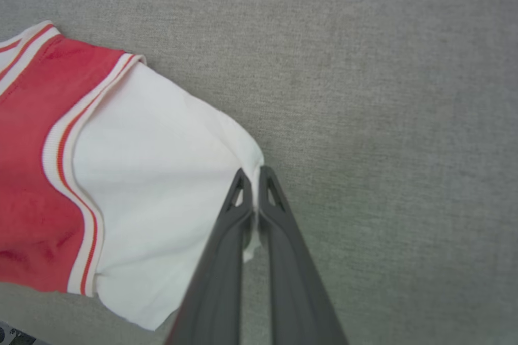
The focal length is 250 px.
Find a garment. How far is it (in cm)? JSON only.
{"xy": [86, 160], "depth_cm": 13.4}
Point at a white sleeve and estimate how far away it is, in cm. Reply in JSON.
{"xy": [163, 150], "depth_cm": 12.9}
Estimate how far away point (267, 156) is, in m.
0.14
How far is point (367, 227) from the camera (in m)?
0.13
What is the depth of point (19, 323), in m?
0.17
